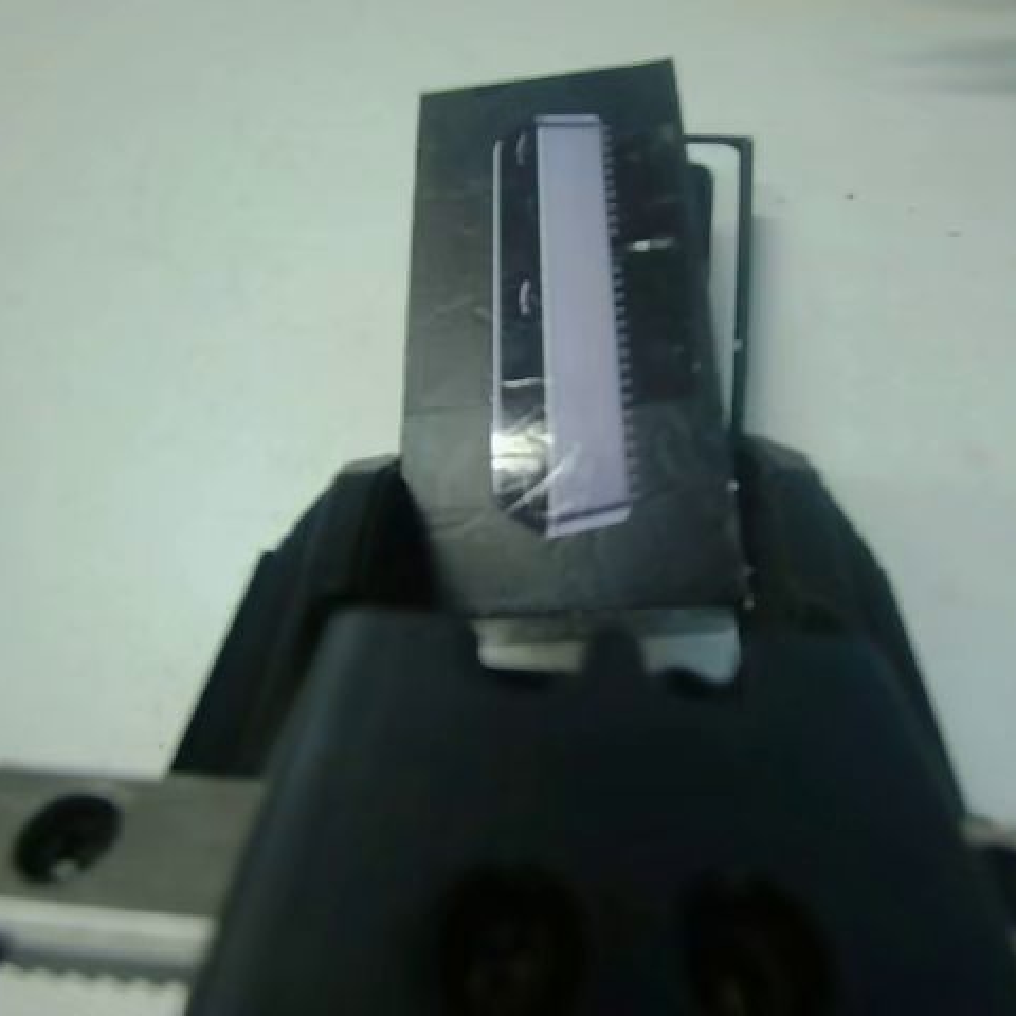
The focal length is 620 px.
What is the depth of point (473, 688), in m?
0.052
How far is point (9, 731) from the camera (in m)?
0.132
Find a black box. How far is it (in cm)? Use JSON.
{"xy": [568, 449], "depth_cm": 9.9}
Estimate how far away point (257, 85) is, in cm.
24.7
